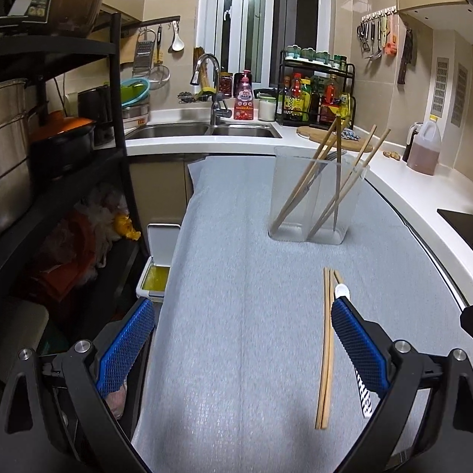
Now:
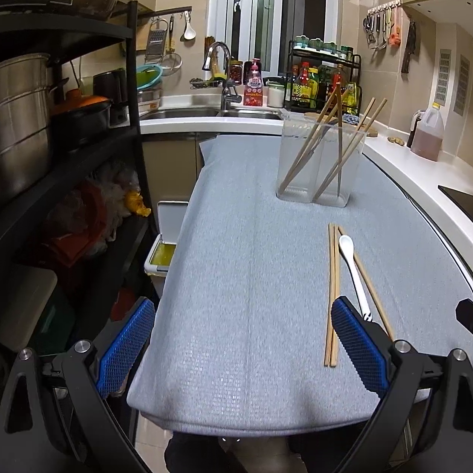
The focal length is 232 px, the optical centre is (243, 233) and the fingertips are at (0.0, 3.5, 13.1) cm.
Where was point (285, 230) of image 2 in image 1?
[278, 280]
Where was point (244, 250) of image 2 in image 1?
[234, 308]
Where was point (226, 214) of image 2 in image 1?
[216, 261]
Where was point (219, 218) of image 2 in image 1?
[208, 267]
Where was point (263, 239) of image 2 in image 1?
[254, 293]
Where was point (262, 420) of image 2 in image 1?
[256, 458]
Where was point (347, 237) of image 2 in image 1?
[344, 286]
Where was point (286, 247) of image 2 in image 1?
[279, 301]
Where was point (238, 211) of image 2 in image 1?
[228, 257]
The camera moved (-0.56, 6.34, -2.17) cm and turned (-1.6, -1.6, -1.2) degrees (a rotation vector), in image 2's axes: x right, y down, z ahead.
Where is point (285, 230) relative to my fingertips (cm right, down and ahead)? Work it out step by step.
Same point in image 1: (278, 280)
Lens distortion: small
With the camera's turn undone = (278, 280) rotated by (1.6, 1.6, 1.2) degrees = (284, 274)
Shift in y = 274 − 230 = 44 px
Pixels from centre = 274 − 233 = 41 px
Depth = (focal length × move down − pixels from centre × move ahead) ÷ shift = (232 × 6.34 − 41 × (-2.17)) ÷ 44 = (1470.88 − (-88.97)) ÷ 44 = 1559.85 ÷ 44 = 35.5 cm
Right of the camera = (x − centre x) × depth ÷ focal length = (285 − 243) × 35.5 ÷ 232 = 6.4 cm
Down from the camera = (y − centre y) × depth ÷ focal length = (230 − 233) × 35.5 ÷ 232 = -0.5 cm
Offset = (right, down, depth) − fingertips = (6.4, -0.5, 35.5) − (0.0, 3.5, 13.1) = (6.4, -4.0, 22.4) cm
Between the fingers? no
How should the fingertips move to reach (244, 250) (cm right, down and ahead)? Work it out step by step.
Same point in image 1: (234, 308)
Lens distortion: small
With the camera's turn undone = (234, 308) rotated by (1.6, 1.6, 1.2) degrees = (239, 301)
Shift in y = 301 − 250 = 51 px
Pixels from centre = 301 − 233 = 68 px
Depth = (focal length × move down − pixels from centre × move ahead) ÷ shift = (232 × 6.34 − 68 × (-2.17)) ÷ 51 = (1470.88 − (-147.56)) ÷ 51 = 1618.44 ÷ 51 = 31.7 cm
Right of the camera ≈ 0.0 cm
Down from the camera ≈ 2.4 cm
Offset = (right, down, depth) − fingertips = (0.0, 2.4, 31.7) − (0.0, 3.5, 13.1) = (0.0, -1.1, 18.6) cm
Between the fingers? no
